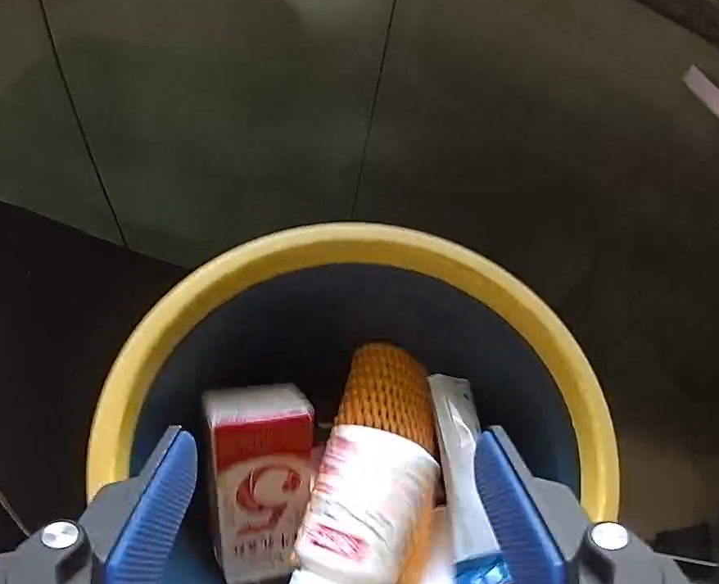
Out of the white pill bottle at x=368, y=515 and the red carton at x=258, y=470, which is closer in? Looking at the white pill bottle at x=368, y=515 and the red carton at x=258, y=470, the camera sits closer to the white pill bottle.
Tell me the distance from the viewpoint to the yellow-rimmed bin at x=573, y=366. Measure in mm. Relative to the camera, the yellow-rimmed bin at x=573, y=366 sits at a depth of 225 mm.
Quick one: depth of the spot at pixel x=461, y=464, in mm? The spot at pixel x=461, y=464 has a depth from the camera of 257 mm.
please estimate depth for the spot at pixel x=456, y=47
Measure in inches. Measured from the camera, the spot at pixel x=456, y=47 is 14.8 in away.
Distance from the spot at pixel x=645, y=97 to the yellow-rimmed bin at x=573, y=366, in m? distance from the yellow-rimmed bin at x=573, y=366 to the spot at pixel x=645, y=97 is roughly 0.267 m
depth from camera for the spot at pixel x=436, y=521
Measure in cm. Along the camera's viewing axis, the spot at pixel x=436, y=521 is 24.8 cm out.
